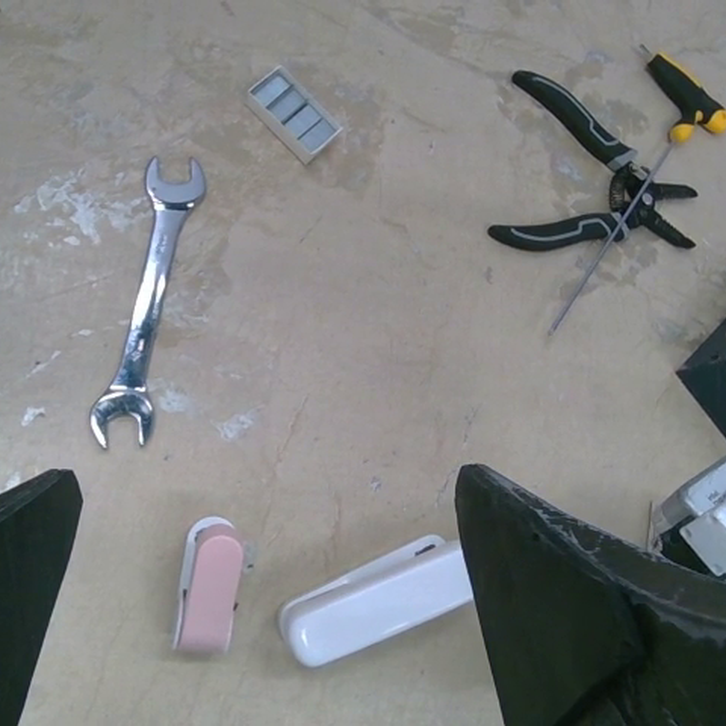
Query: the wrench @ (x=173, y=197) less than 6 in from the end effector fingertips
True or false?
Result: false
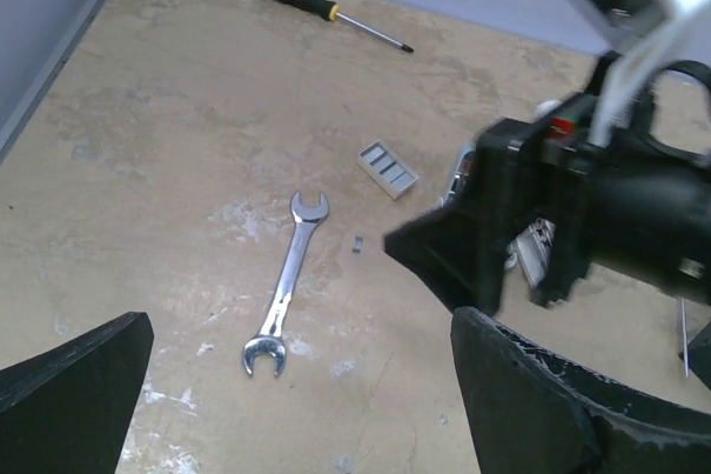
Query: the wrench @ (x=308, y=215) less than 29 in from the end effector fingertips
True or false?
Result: true
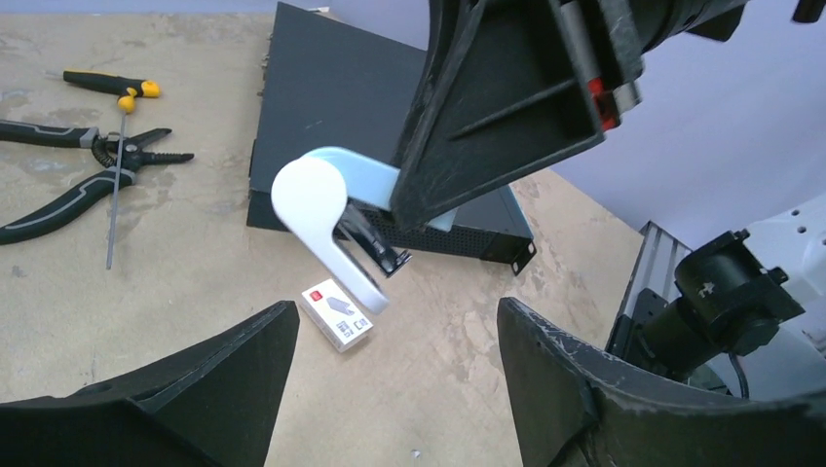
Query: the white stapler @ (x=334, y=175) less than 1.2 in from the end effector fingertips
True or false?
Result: false
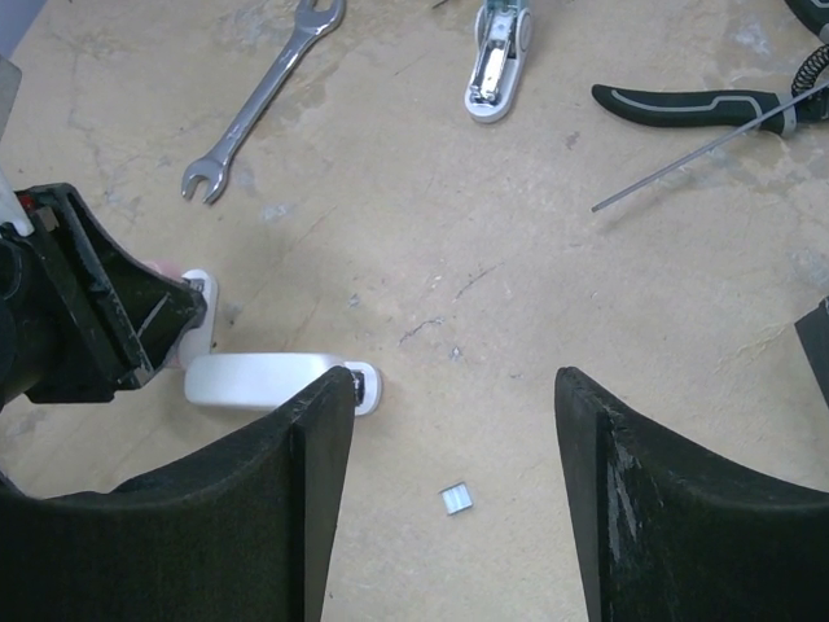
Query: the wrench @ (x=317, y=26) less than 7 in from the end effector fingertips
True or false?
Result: false
